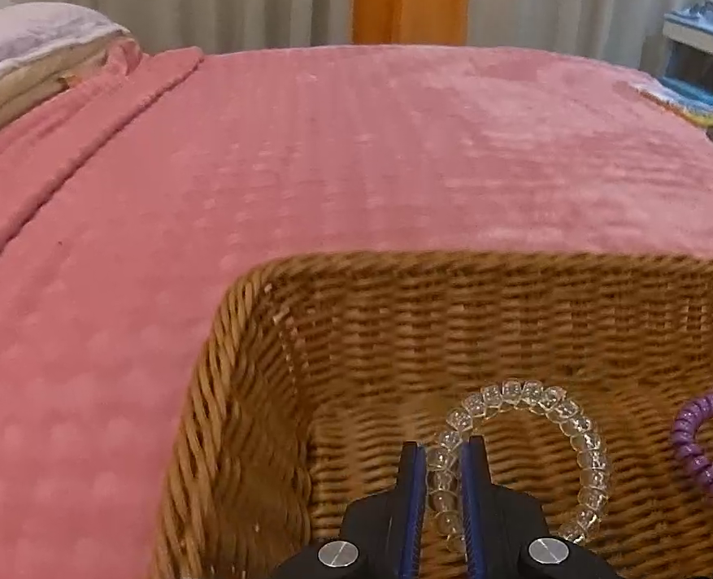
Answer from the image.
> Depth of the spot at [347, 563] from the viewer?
7.3 centimeters.
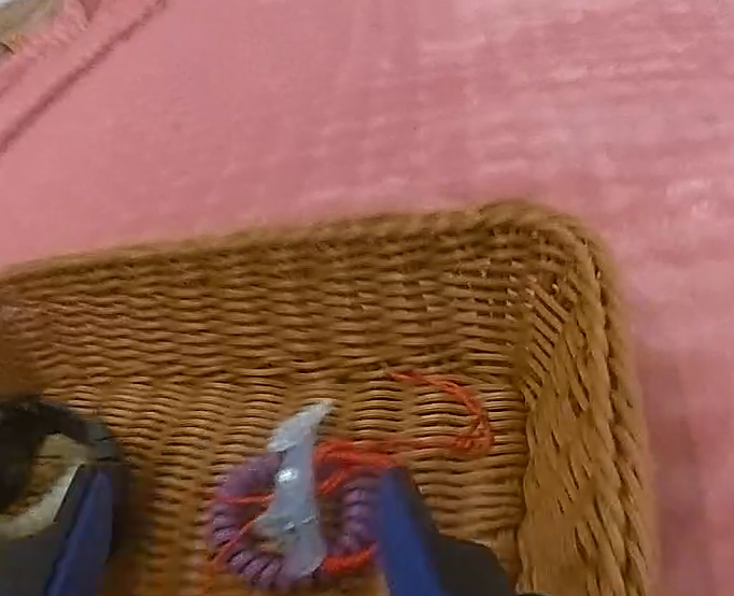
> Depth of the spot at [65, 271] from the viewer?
28.4 centimeters.
